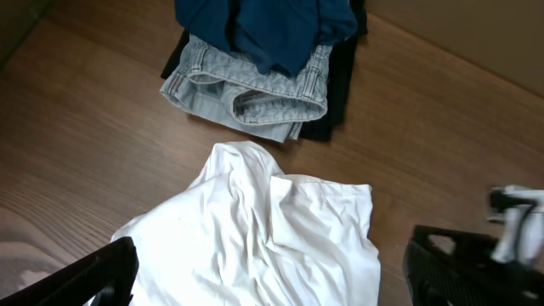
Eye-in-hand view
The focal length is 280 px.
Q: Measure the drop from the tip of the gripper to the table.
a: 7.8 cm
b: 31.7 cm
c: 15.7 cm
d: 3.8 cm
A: b
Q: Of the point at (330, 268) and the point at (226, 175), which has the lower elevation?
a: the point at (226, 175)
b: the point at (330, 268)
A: b
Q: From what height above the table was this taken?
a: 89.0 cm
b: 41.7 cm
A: b
